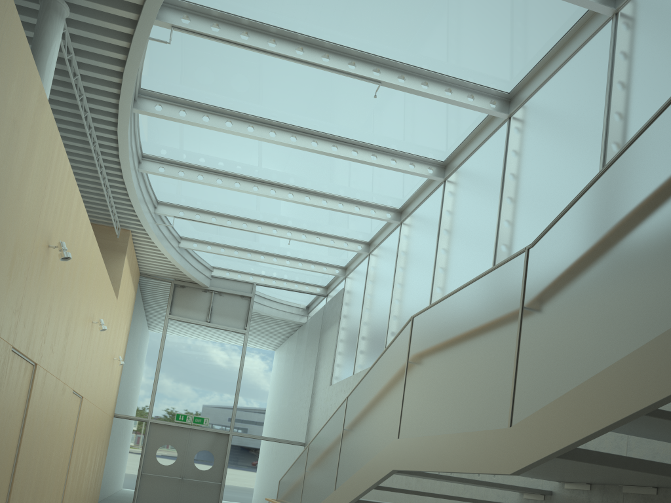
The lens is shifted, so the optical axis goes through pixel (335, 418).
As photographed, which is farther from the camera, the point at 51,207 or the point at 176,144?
the point at 176,144

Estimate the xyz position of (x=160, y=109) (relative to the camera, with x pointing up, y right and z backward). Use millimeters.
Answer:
(4195, -2384, -7570)

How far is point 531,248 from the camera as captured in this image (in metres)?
3.01

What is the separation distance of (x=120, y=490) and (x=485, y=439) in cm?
1179

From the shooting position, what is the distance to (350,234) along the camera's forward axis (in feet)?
37.2

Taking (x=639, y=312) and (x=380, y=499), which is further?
(x=380, y=499)

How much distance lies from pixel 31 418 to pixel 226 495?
8.20 meters

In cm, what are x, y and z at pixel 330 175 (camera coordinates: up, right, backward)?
(392, -8, -901)

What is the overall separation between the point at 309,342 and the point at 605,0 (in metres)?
10.3

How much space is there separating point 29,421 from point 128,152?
13.7ft

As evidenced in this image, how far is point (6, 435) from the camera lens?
5.26 m

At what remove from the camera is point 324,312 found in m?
14.8

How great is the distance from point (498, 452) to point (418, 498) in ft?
15.0

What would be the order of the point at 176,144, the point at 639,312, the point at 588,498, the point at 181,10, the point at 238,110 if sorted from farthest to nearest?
the point at 176,144, the point at 238,110, the point at 181,10, the point at 588,498, the point at 639,312

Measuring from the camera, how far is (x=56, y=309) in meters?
6.16

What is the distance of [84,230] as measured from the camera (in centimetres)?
690

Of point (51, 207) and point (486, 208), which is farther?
point (486, 208)

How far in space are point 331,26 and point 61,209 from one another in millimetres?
3406

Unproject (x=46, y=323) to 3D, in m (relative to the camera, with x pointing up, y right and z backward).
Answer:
(1.00, -3.04, -5.85)

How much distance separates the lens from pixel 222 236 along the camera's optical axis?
12027 mm

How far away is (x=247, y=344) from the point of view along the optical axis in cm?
1428

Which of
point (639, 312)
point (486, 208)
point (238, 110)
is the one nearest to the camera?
point (639, 312)

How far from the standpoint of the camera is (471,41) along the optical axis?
5920 millimetres
